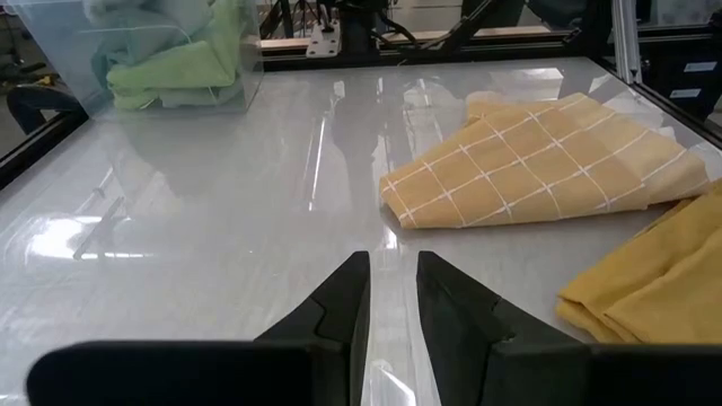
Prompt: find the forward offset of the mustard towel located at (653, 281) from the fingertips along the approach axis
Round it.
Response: 4in or so.

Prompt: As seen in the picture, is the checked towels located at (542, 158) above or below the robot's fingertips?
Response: The checked towels located at (542, 158) appears above the robot's fingertips in the picture.

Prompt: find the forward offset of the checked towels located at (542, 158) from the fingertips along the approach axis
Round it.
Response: 8in or so.

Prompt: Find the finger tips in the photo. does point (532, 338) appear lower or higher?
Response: In the photo, point (532, 338) appears lower than the finger tips.

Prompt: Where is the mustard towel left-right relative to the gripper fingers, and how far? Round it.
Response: Probably 7in to the right.

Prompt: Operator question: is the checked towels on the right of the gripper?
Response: Yes

